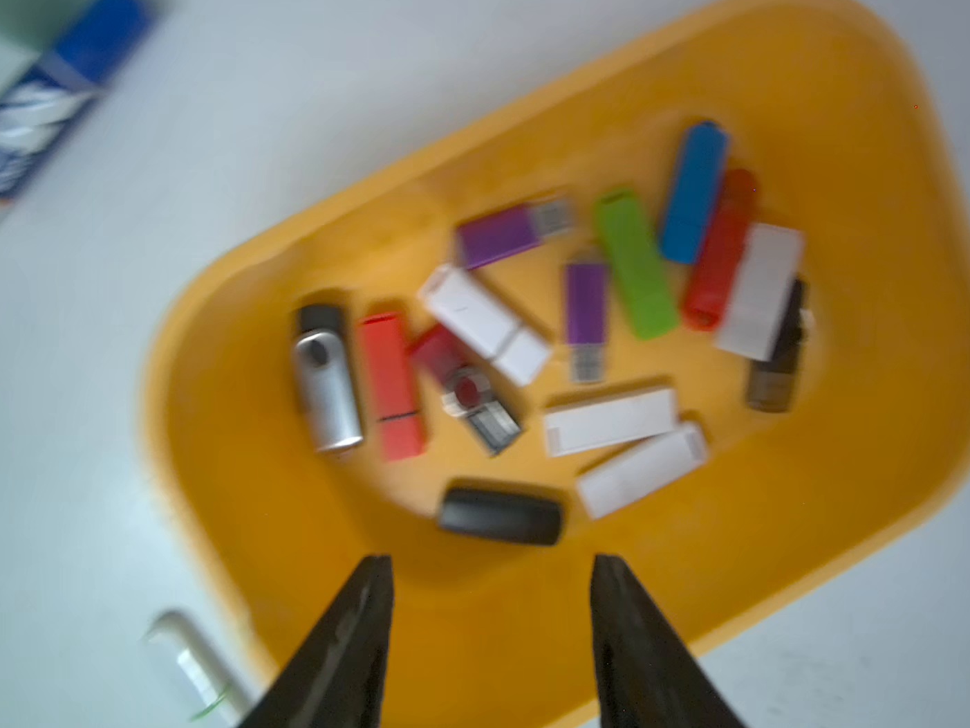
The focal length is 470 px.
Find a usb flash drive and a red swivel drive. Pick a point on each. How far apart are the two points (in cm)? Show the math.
Usb flash drive: at (513, 230), depth ~ 17.9 cm
Red swivel drive: at (725, 239), depth ~ 18.6 cm
Difference in the image plane ~ 8.5 cm
Depth difference = 18.6 - 17.9 = 0.7 cm
Distance = sqrt(difference in the image plane**2 + depth difference**2) = sqrt(8.5**2 + 0.7**2) = 8.5 cm
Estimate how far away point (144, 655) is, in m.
0.192
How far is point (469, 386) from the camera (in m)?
0.180
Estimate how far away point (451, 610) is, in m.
0.199
